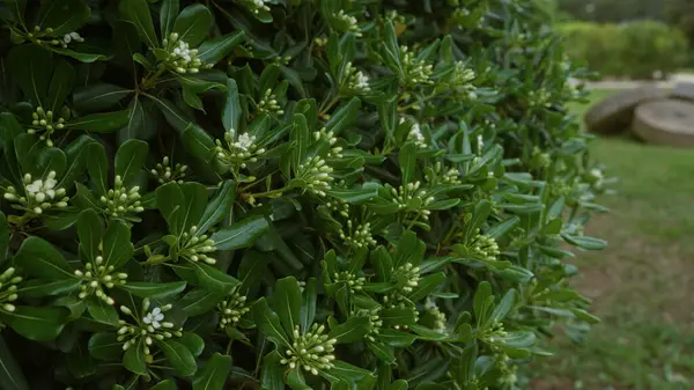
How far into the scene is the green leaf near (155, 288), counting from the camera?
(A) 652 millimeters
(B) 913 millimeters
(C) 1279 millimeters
B
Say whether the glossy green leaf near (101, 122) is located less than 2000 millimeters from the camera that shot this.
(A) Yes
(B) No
A
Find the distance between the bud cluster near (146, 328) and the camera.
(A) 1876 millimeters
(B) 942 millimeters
B
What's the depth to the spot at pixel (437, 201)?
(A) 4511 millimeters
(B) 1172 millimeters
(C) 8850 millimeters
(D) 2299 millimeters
B
